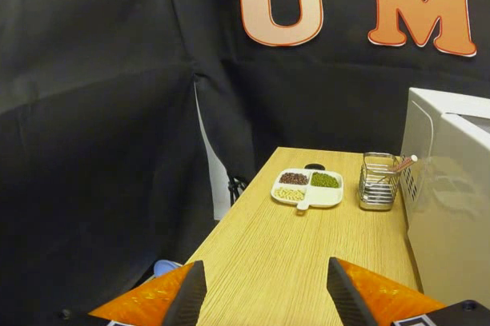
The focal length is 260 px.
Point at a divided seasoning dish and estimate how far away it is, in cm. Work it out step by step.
Pixel: (299, 192)
Opposite edges: (271, 189), (343, 189)
Apparent size = 343 − 271 = 72 px
Real size ≈ 15.5 cm
Distance = focal length × real size ÷ apparent size = 260 × 15.5 ÷ 72 = 56.0 cm
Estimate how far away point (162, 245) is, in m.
0.846
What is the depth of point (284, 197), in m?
0.516
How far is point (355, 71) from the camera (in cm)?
70.9
